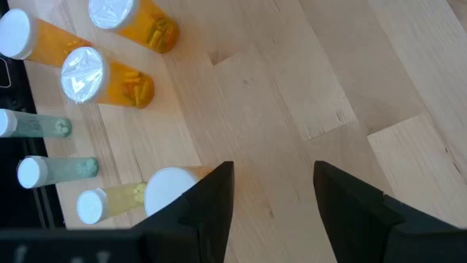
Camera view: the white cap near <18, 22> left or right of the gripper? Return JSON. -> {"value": "left"}
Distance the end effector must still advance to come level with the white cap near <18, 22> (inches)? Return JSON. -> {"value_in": 6.0}
